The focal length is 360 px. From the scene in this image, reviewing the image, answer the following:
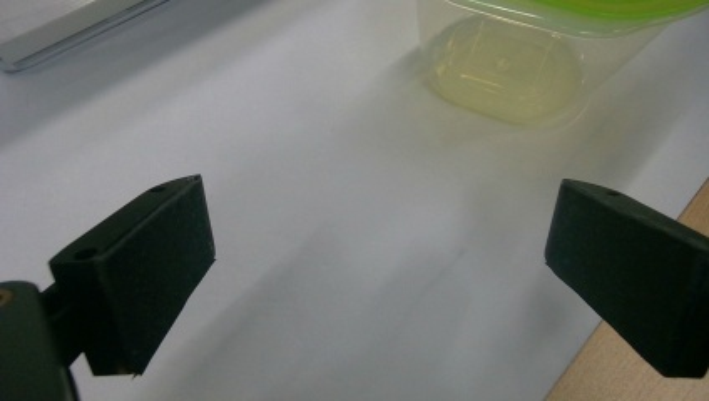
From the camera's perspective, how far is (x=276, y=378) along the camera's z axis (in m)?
0.108

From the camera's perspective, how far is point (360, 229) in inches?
5.19

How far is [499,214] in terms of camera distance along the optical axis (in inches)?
5.27

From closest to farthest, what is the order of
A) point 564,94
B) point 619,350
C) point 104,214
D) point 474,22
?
point 619,350 → point 104,214 → point 564,94 → point 474,22

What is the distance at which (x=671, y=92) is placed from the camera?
0.527 ft

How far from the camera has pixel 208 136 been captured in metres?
0.154

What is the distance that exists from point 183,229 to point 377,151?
8.7 centimetres

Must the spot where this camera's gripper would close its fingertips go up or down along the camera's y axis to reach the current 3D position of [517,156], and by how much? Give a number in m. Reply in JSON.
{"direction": "up", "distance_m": 0.020}

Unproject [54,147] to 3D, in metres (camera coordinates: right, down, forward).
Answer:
(-0.128, -0.023, 0.153)

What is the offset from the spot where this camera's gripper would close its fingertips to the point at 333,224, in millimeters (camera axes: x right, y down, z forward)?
(-18, 7, 21)

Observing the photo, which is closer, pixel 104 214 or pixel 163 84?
pixel 104 214

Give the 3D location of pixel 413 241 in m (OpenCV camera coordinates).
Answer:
(0.021, 0.014, 0.129)

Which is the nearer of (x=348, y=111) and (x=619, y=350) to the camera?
(x=619, y=350)

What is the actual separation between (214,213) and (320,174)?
0.139 ft

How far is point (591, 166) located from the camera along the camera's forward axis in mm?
143

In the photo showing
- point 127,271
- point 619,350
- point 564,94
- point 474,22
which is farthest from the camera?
point 474,22

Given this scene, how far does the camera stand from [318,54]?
0.177 meters

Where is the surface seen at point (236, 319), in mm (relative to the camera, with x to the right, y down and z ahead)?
(-38, 38, 117)

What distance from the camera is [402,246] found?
5.05 inches

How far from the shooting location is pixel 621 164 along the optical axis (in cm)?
14.3

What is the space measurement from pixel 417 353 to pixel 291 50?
147 millimetres

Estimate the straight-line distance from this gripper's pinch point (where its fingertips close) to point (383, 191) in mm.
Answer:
28

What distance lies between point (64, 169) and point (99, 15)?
0.283 ft

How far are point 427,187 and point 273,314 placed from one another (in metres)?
0.072

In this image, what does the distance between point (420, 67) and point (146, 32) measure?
0.143 m

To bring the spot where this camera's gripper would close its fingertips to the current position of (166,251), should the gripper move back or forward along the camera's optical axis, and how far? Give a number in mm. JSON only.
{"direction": "back", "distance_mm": 36}

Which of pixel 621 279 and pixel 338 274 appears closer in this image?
pixel 621 279
